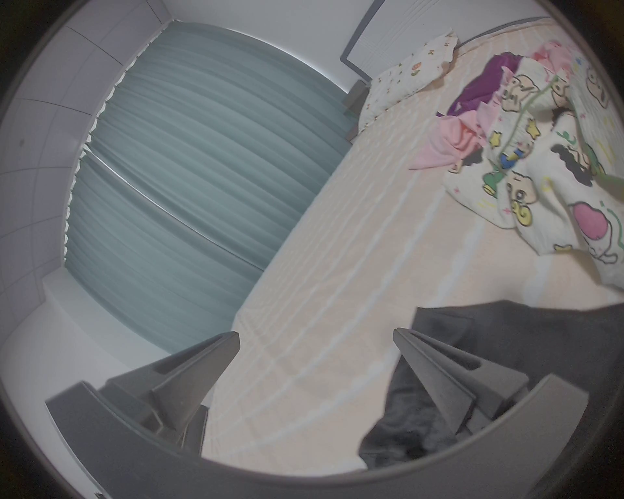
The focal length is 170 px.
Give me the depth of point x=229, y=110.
Approx. 40 inches

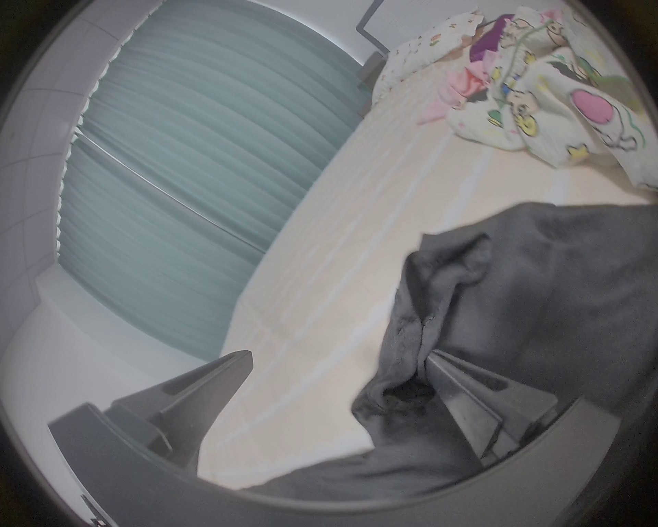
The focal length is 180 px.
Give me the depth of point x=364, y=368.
Approx. 5 inches

